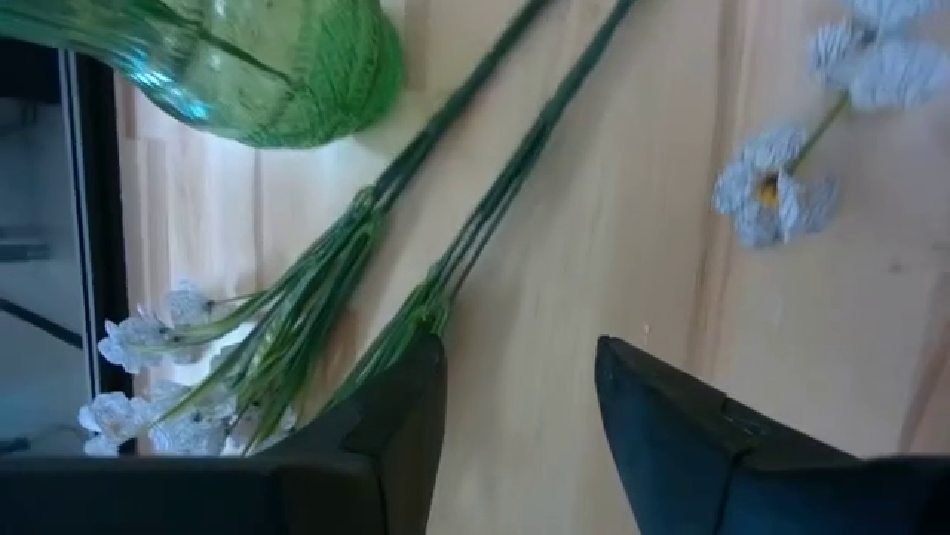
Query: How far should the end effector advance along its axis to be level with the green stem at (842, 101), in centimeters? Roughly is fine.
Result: Looks like 4 centimeters.
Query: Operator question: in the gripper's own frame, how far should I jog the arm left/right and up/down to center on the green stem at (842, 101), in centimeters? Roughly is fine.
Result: Move the gripper 9 centimeters right and 5 centimeters up.
